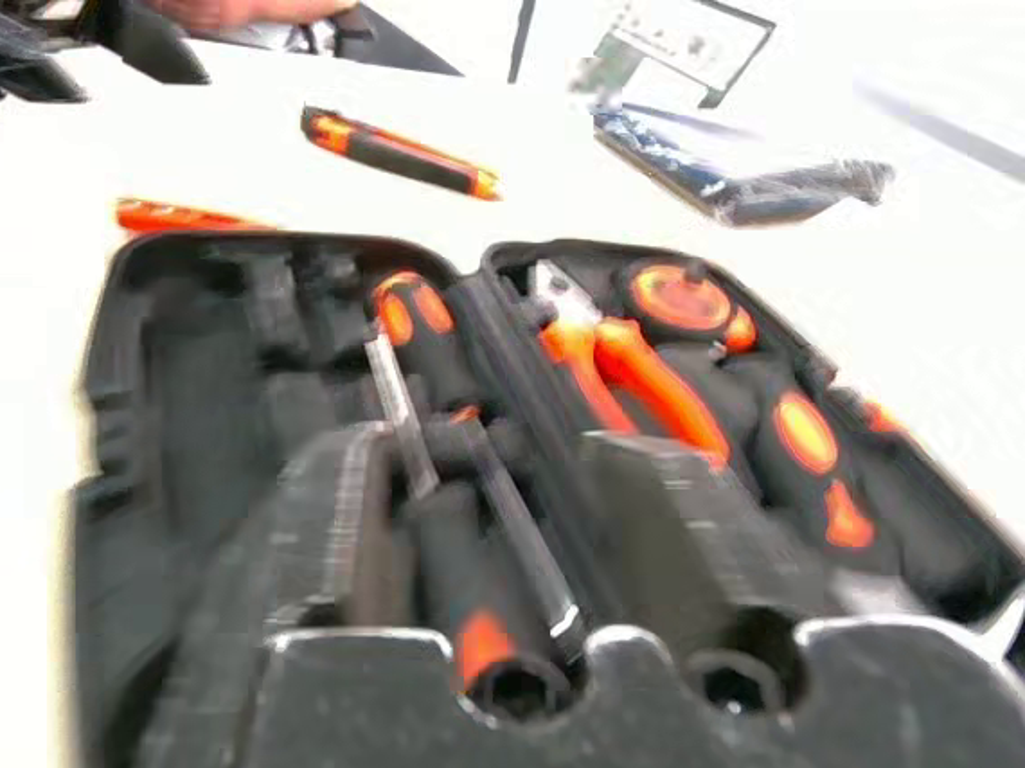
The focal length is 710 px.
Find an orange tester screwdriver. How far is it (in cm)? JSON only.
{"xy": [335, 133], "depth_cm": 43.6}
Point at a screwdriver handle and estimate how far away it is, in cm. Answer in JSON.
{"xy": [416, 319], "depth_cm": 27.7}
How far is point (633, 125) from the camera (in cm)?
53.7
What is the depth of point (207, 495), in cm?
21.5
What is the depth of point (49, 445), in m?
0.225
